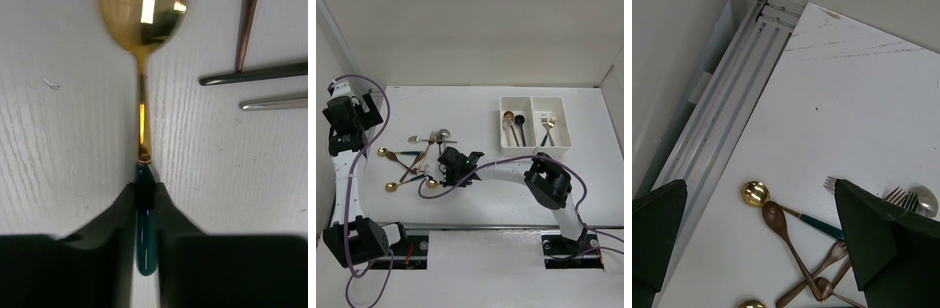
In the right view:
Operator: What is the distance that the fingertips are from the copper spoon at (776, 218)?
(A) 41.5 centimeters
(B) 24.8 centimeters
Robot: (B) 24.8 centimeters
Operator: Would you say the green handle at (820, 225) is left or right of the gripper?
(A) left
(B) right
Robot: (B) right
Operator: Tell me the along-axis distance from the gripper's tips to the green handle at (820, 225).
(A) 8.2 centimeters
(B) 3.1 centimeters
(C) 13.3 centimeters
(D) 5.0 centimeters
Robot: (A) 8.2 centimeters
